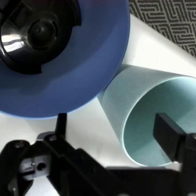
Input: The dark blue bowl at (26, 100) is how far from the camera?
Options: 467 mm | 219 mm | 2115 mm | 993 mm
Output: 219 mm
Input: Work out whether the point at (7, 28) or the point at (77, 66) is the more distant one.
Options: the point at (7, 28) | the point at (77, 66)
Output: the point at (77, 66)
Input: Could you tell me how far apart the point at (74, 26) and the dark blue bowl at (26, 100) really are?
Options: 360 mm | 109 mm | 198 mm | 653 mm
Output: 109 mm
Input: What's the range from the camera to the point at (4, 76)?
Options: 220 mm | 374 mm
Output: 220 mm
